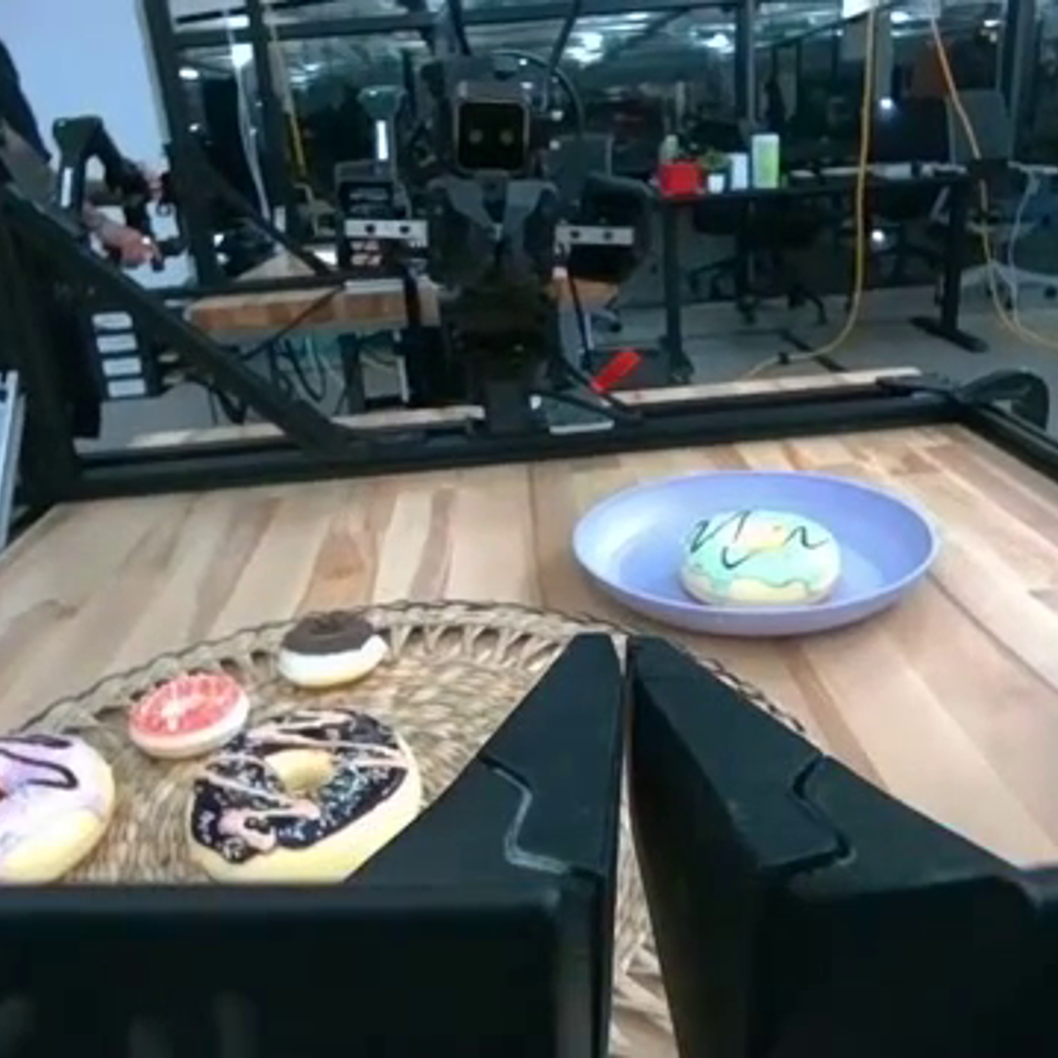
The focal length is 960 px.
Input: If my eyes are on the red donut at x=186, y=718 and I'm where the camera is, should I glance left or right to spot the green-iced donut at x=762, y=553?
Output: right
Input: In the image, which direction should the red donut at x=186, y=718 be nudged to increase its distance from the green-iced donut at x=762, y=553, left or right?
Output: left
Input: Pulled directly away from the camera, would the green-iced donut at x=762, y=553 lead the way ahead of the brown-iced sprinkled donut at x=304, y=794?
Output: yes
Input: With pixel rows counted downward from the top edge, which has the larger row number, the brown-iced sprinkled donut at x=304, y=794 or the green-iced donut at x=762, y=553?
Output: the brown-iced sprinkled donut
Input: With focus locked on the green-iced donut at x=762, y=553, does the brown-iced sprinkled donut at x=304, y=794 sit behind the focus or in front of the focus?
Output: in front of the focus
